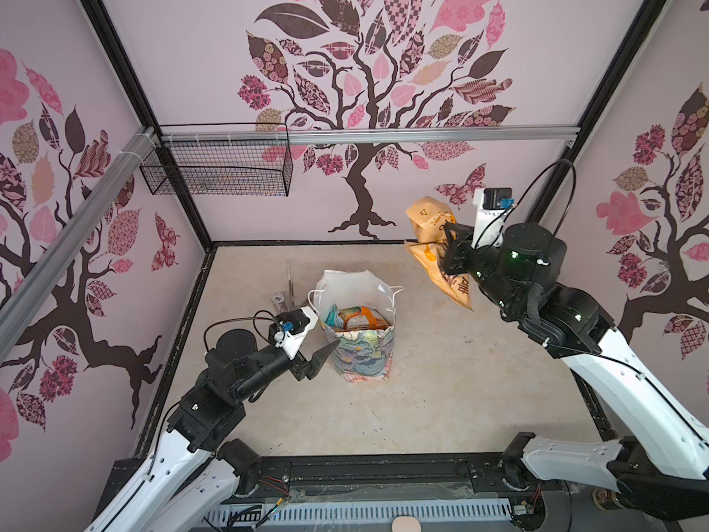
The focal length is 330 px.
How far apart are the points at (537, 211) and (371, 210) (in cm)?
57.2
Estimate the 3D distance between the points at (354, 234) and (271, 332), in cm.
72.2
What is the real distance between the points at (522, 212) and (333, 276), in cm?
81.7
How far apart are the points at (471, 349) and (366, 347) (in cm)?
39.1
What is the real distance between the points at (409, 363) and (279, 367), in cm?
47.6
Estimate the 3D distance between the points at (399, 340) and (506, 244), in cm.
62.9
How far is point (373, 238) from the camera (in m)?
1.267
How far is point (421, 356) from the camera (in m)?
0.946
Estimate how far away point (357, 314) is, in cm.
95.6
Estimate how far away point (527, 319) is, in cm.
42.1
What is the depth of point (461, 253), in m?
0.516
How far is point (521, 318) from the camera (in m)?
0.430
